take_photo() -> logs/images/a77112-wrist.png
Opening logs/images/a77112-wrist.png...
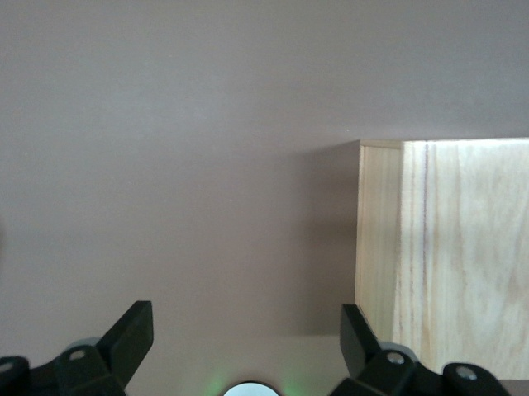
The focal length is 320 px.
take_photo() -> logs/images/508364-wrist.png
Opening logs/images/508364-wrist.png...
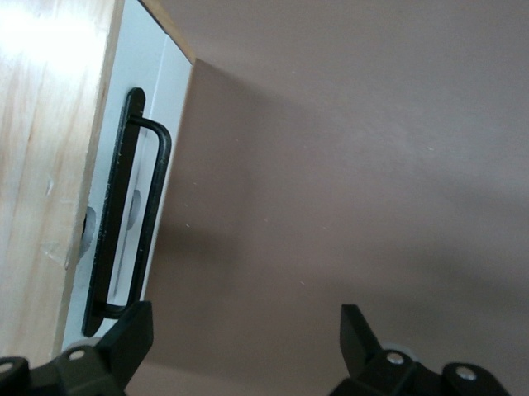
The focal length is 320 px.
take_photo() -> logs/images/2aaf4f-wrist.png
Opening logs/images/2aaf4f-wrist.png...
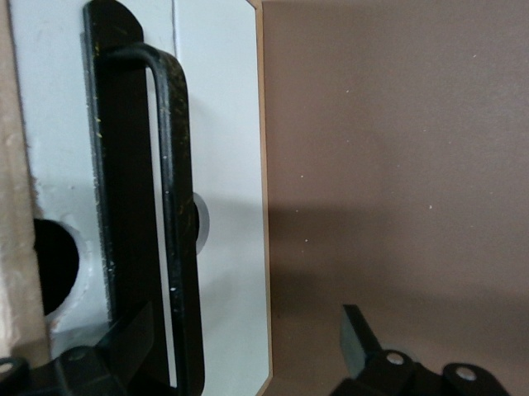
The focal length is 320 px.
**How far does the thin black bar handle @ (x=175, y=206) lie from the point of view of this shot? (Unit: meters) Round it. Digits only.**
0.12

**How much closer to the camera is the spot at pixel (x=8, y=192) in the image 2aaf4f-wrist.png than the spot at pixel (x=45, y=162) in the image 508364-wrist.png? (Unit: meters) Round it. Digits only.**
0.09

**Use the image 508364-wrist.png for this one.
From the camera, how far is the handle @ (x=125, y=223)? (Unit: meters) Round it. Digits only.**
0.26

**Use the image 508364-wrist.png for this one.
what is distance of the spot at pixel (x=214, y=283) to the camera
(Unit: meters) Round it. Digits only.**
0.43

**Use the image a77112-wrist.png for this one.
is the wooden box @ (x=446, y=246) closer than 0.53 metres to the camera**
Yes

